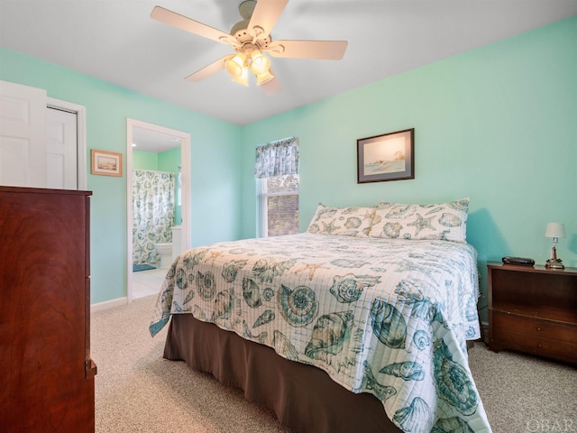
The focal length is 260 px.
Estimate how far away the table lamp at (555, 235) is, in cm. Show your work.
Endpoints: (555, 222), (555, 269)
Physical size ≈ 32.9 cm
Size in the image = 269 - 222 = 47 px
Distance = focal length * physical size / size in the image = 260 * 32.9 / 47 = 182.0 cm
